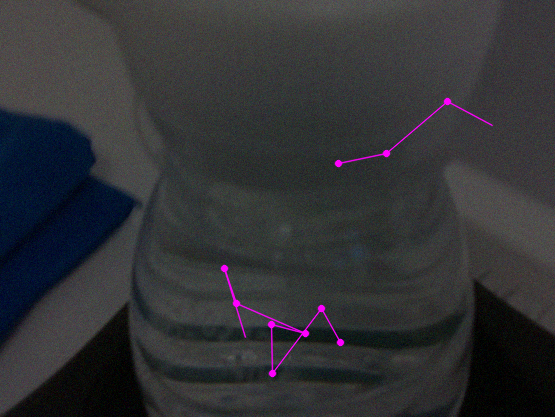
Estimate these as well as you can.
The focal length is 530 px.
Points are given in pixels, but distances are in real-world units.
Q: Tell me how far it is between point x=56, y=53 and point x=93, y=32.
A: Best guess: 3.4 cm.
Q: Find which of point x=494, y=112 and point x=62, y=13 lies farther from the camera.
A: That's point x=62, y=13.
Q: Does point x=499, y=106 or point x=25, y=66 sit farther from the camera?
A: That would be point x=25, y=66.
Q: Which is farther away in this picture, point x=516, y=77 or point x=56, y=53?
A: I think point x=56, y=53.
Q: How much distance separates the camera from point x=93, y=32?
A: Estimated at 36.6 cm.
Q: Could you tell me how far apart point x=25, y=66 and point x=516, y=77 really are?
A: 28.8 cm
